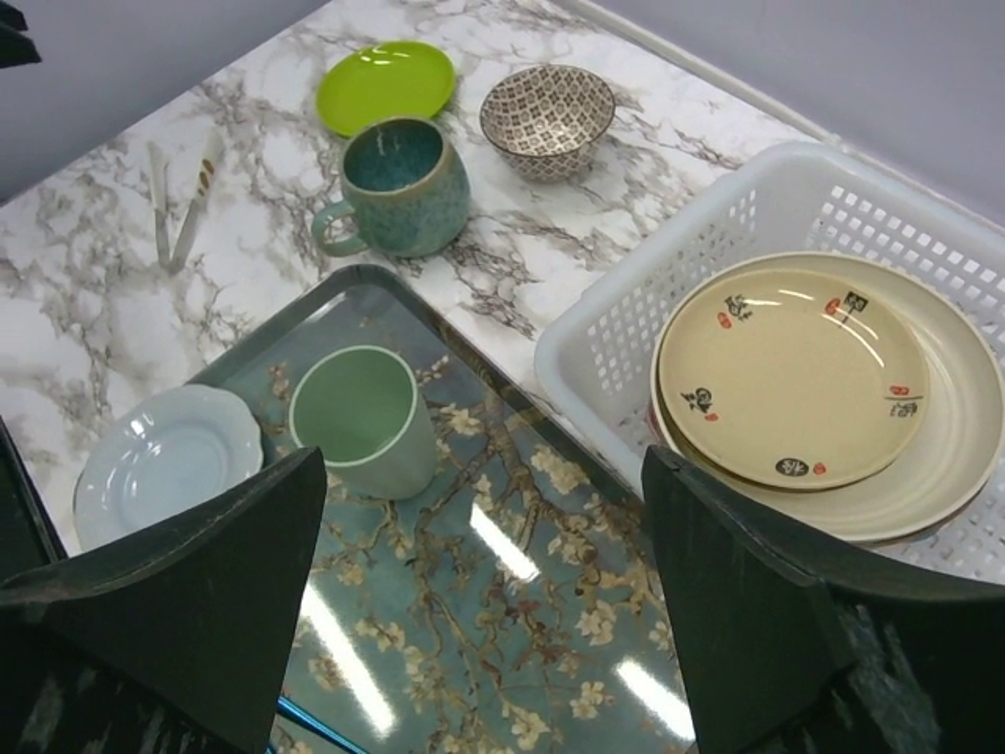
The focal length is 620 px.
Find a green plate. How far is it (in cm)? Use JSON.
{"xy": [388, 79], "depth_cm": 66.9}
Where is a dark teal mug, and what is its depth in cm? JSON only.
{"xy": [427, 215], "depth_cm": 49.8}
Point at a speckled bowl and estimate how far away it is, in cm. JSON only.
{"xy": [545, 117], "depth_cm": 57.8}
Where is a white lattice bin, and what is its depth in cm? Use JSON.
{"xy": [801, 197], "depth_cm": 43.1}
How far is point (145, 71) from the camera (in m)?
0.717
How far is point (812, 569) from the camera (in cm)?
7.4
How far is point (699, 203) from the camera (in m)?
0.406
